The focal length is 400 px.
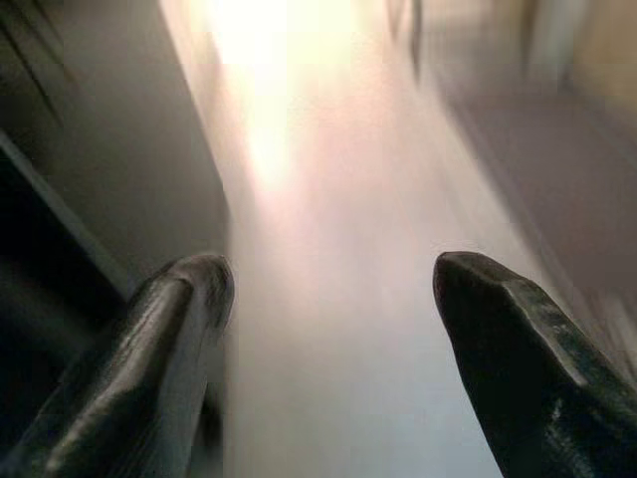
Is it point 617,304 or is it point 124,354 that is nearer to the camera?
point 124,354

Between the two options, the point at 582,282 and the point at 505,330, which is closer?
the point at 505,330

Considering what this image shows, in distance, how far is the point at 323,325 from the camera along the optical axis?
0.849m

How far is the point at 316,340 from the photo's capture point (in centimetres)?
83.6

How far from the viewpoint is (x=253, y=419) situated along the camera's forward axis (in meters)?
0.784

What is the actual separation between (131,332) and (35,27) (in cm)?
38.9

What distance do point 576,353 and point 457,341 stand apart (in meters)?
0.031

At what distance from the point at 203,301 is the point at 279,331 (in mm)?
800

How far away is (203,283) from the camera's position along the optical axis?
0.081 m

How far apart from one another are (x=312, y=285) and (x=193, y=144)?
0.398 m

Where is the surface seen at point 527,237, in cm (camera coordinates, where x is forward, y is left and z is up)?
(92.9, -48.2, -0.5)

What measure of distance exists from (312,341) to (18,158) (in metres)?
0.649

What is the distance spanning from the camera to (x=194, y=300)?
0.242 feet

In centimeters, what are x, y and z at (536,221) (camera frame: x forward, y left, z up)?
(95.3, -51.8, 3.3)

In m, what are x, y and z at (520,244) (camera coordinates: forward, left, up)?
(0.915, -0.458, -0.021)

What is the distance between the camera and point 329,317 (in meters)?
0.857

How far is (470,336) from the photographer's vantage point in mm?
84

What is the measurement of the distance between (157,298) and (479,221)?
3.228 ft

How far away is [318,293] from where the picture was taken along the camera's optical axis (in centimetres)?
88.8

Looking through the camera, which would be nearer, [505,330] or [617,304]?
[505,330]

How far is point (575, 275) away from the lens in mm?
866
